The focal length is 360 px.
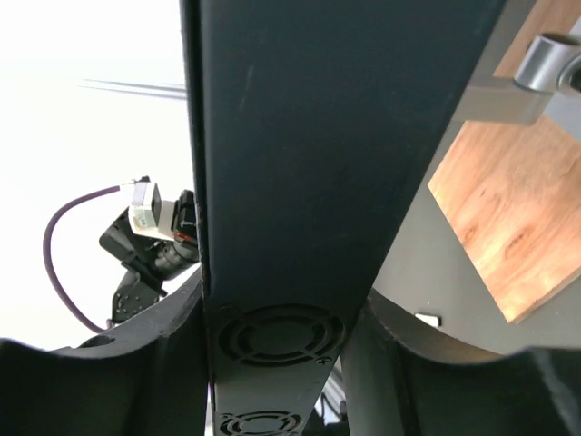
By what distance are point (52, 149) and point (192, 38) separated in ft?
3.395

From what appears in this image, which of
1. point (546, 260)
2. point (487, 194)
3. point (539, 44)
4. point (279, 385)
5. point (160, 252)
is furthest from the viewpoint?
point (160, 252)

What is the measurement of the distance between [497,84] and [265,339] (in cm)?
27.6

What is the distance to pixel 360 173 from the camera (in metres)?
0.065

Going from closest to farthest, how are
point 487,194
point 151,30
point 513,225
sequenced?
point 513,225 < point 487,194 < point 151,30

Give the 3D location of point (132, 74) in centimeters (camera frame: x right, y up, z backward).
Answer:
(-39.5, 36.4, -87.9)

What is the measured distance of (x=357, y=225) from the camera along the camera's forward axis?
0.074 metres

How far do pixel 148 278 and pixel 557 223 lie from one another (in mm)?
487

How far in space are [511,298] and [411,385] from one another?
378mm

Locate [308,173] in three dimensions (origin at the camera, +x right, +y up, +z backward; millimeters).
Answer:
(3, 9, -64)

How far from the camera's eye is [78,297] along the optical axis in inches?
36.39

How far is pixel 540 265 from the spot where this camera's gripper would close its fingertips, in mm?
304

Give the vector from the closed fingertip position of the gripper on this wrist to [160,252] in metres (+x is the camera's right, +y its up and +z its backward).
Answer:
(-0.178, -0.023, -0.346)

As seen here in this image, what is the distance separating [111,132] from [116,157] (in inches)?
2.64

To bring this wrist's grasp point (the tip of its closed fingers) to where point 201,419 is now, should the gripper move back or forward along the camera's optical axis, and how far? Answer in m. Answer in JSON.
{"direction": "back", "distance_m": 0.051}

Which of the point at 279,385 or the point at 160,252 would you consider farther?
the point at 160,252

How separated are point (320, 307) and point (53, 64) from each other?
3.362 ft

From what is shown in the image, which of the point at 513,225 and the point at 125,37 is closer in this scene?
the point at 513,225

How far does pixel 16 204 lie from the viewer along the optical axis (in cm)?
86.8

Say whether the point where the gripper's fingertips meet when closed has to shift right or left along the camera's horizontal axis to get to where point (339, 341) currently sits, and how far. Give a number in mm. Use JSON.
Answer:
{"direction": "right", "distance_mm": 19}

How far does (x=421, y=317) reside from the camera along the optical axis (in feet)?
1.729

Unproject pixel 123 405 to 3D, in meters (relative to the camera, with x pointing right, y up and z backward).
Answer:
(-0.027, -0.029, -0.056)

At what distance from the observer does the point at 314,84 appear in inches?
2.07

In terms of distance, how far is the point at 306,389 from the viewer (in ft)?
0.435

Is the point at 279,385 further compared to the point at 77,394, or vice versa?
the point at 279,385

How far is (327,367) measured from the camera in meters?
0.121

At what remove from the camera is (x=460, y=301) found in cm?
45.1
